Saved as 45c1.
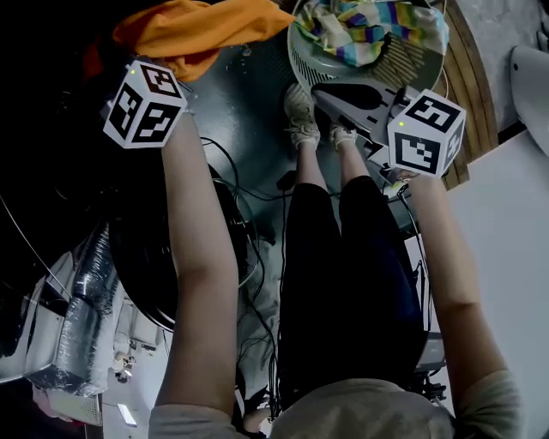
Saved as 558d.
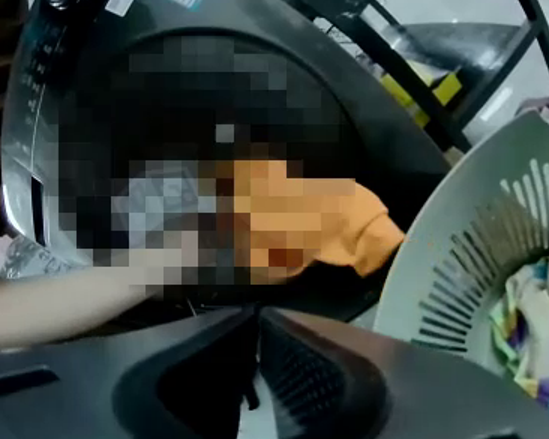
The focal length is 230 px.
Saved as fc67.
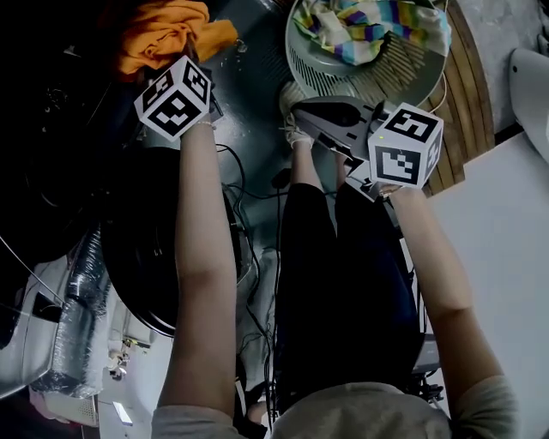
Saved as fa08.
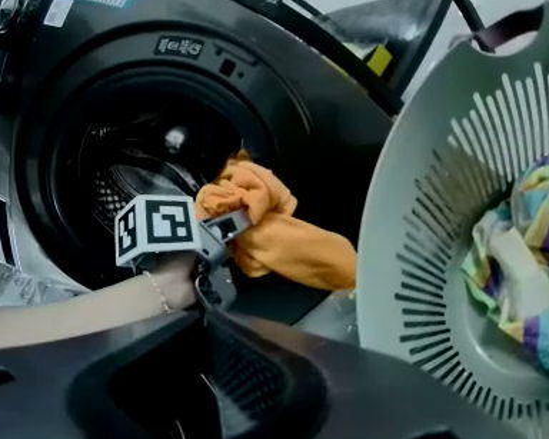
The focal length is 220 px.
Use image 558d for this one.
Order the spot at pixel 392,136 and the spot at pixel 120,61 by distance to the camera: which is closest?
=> The spot at pixel 120,61.
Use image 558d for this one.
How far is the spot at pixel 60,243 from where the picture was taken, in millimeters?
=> 334 mm.
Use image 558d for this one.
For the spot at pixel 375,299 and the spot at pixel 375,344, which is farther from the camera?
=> The spot at pixel 375,299.
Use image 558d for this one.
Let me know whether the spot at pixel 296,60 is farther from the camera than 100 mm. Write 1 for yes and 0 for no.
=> 1
